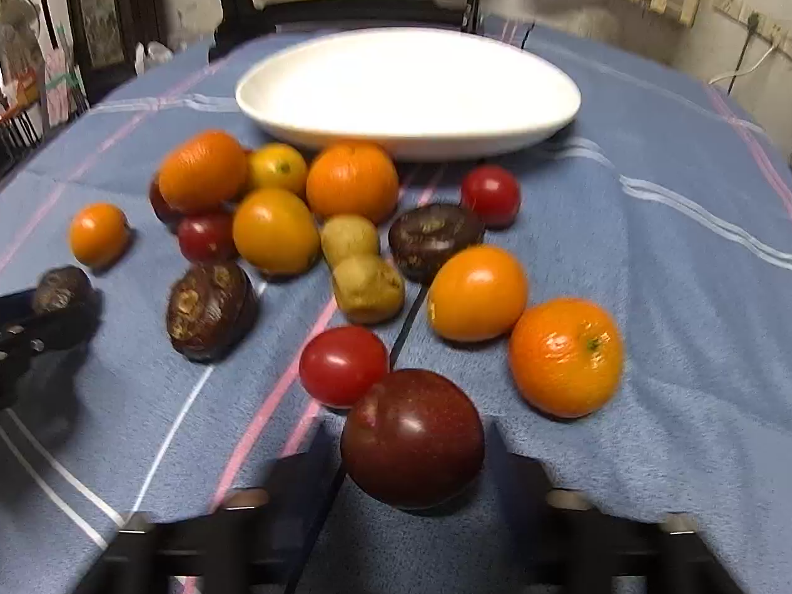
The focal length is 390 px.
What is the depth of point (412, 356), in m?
0.150
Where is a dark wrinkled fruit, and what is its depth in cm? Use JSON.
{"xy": [213, 305], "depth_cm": 13.6}
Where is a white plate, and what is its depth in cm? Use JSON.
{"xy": [418, 92], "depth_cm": 27.5}
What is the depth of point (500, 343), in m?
0.152
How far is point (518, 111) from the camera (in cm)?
25.6
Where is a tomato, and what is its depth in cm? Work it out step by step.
Pixel: (342, 361)
Edge pixels: (309, 394), (373, 333)
Size in the image = √((373 - 309)² + (394 - 333)²) = 88 px
Physical size ≈ 3.0 cm
Distance = focal length · physical size / size in the image = 390 · 3.0 / 88 = 13.3 cm
